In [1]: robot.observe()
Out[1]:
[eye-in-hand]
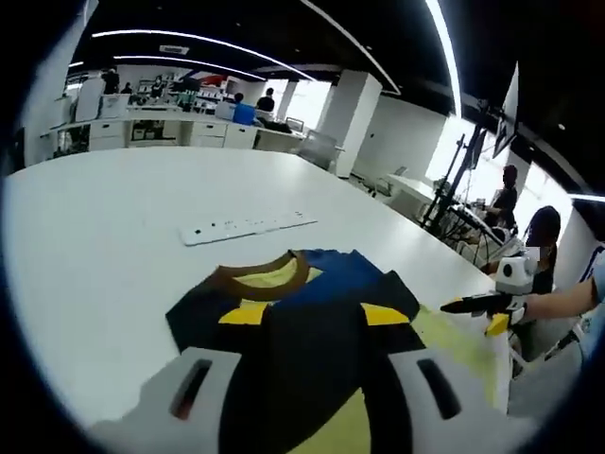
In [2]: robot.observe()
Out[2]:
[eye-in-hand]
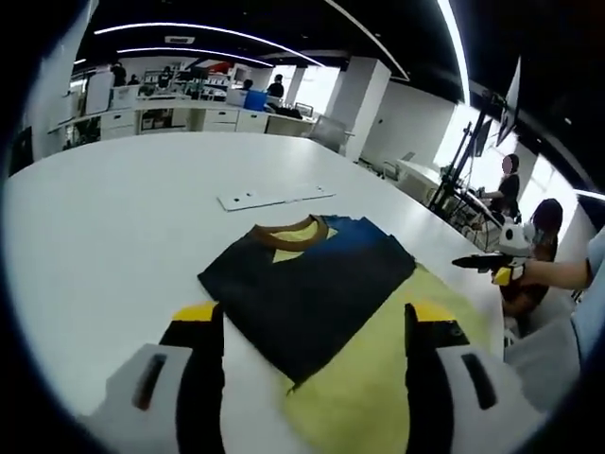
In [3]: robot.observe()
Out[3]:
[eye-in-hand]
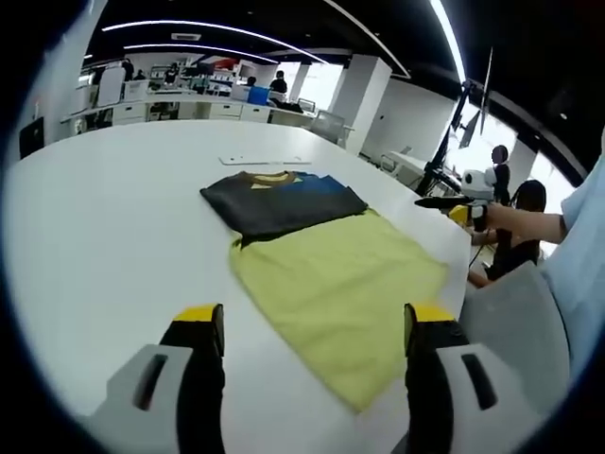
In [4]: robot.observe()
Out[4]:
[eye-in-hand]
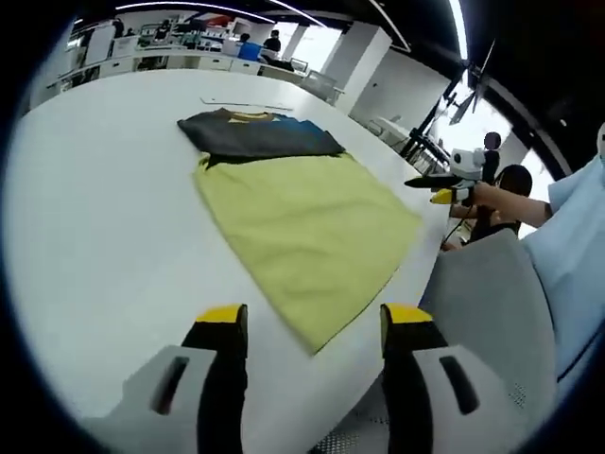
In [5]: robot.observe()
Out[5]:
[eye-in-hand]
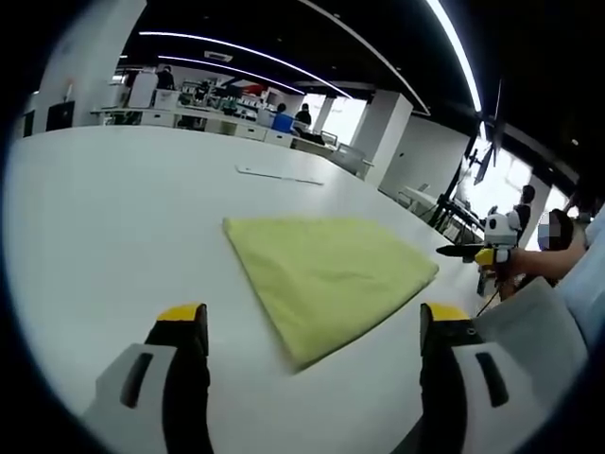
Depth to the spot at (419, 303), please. Roughly 0.26 m.
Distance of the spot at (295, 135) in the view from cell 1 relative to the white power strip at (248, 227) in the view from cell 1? 2.56 m
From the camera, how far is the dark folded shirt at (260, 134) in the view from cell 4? Looks like 0.33 m.
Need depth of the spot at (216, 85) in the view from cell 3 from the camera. Roughly 4.20 m.
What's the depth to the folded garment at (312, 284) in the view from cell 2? I'd estimate 0.24 m.
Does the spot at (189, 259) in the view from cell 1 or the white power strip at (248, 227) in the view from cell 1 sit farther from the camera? The white power strip at (248, 227) in the view from cell 1 is the more distant one.
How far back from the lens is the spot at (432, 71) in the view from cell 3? I'd estimate 2.78 m.
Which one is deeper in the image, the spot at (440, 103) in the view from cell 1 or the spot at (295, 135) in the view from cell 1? I think the spot at (440, 103) in the view from cell 1.
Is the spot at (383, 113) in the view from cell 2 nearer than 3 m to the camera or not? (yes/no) no
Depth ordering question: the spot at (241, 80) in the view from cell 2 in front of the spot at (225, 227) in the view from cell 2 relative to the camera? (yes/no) no
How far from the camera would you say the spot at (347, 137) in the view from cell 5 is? It's roughly 5.46 m from the lens.
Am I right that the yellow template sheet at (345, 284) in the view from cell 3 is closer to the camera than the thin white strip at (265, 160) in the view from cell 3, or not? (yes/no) yes
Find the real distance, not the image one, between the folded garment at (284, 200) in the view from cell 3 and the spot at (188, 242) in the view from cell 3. Around 0.19 m, point to point.
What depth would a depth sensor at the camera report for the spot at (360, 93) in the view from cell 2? Roughly 3.57 m.
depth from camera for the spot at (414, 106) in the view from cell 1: I'd say 3.94 m.
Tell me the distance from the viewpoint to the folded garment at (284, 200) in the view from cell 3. Its depth is about 0.36 m.
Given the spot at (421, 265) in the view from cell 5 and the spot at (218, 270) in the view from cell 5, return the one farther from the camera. The spot at (421, 265) in the view from cell 5 is more distant.
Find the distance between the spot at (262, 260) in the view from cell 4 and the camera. 0.17 m.
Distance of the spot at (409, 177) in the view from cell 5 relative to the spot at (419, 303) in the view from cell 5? Around 5.25 m, point to point.
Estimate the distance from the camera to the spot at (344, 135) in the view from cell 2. Looks like 2.73 m.
